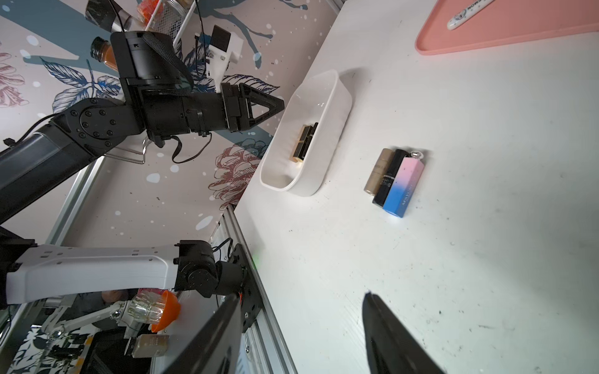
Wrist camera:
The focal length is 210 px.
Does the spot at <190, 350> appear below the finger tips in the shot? yes
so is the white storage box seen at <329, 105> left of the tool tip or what no
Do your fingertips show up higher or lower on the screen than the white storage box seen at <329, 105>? lower
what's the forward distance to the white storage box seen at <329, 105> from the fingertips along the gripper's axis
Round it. 13 inches
